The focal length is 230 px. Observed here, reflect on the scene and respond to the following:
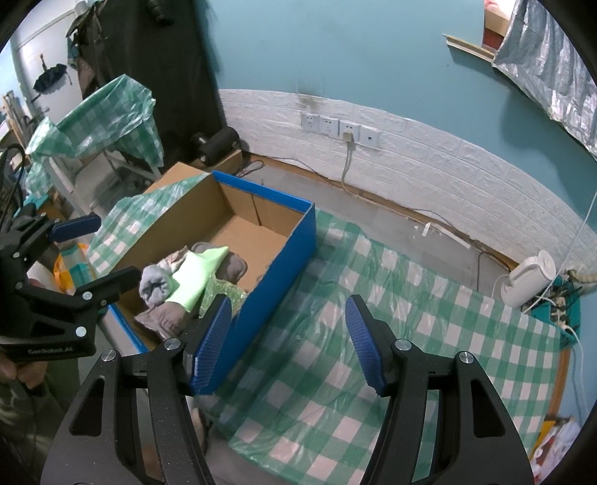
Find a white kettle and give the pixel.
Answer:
(529,276)

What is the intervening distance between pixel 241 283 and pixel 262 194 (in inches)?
6.17

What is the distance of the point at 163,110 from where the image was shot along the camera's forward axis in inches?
31.41

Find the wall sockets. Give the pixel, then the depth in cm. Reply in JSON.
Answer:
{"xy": [337, 128], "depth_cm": 80.9}

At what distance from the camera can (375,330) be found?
0.085 meters

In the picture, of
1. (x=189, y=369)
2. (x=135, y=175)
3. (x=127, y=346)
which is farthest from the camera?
(x=135, y=175)

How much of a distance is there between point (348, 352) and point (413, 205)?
2.523 feet

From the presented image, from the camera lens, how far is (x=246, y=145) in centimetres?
119.8

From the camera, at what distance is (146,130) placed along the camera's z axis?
604 mm

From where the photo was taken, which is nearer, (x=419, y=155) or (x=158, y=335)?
(x=158, y=335)

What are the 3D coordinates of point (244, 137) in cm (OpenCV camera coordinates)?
(-23.8, -56.5, 115.4)

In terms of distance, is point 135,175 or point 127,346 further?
point 135,175

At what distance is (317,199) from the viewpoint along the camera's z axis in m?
1.005

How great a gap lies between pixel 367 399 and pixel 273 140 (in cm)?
109.1

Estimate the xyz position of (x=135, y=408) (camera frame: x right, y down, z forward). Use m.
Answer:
(-0.058, 0.063, 0.055)

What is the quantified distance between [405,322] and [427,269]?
10.1 centimetres

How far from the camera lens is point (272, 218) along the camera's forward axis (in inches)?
16.28

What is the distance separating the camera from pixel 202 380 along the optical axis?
0.224 feet

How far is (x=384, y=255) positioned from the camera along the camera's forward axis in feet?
1.215
